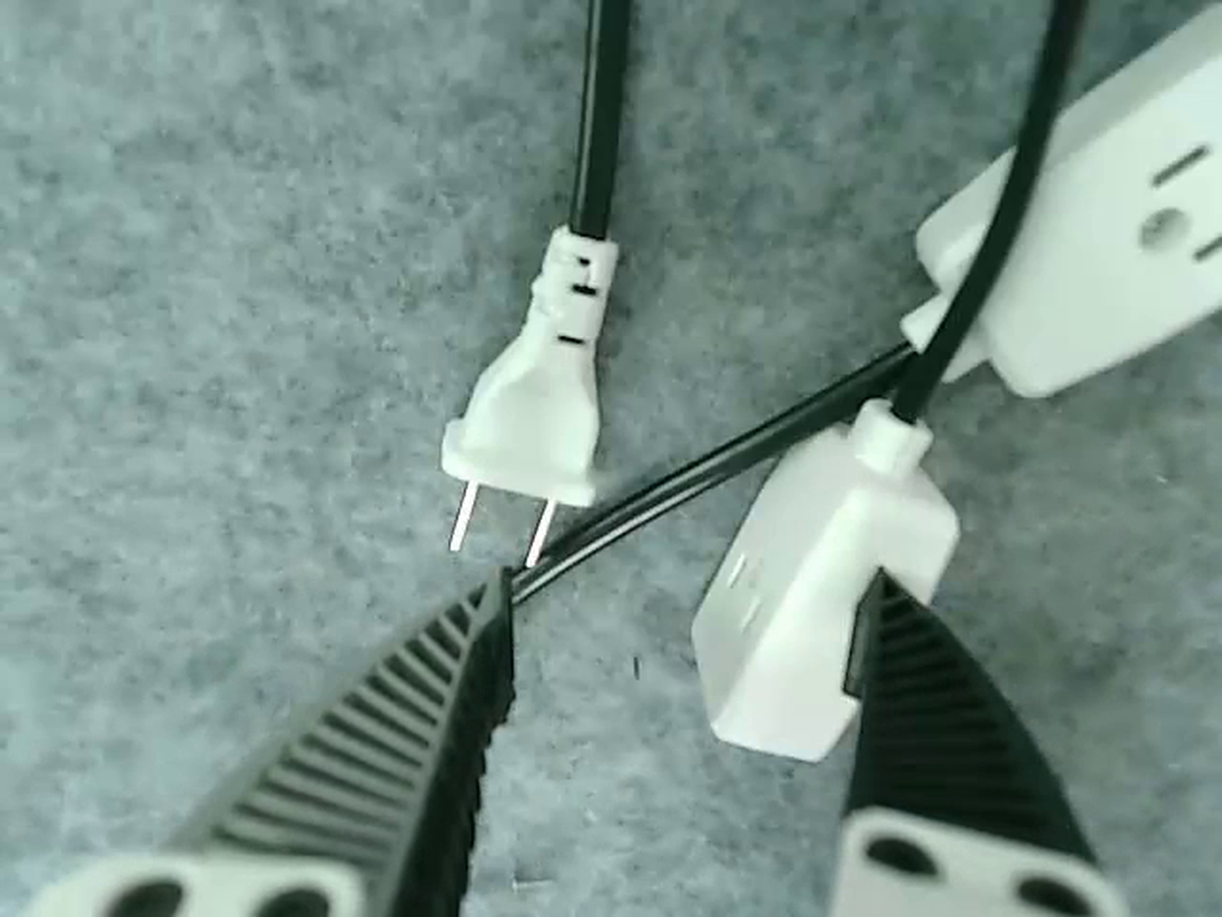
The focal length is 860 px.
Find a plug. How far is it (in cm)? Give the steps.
Location: (846, 511)
Endpoints: (723, 737), (921, 424)
Size in pixels = √((921 − 723)² + (737 − 424)²) = 370 px
Physical size ≈ 5.8 cm
Distance = focal length × physical size / size in pixels = 860 × 5.8 / 370 = 13.5 cm
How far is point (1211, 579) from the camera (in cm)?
16.2
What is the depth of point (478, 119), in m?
0.120
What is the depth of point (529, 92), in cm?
11.9
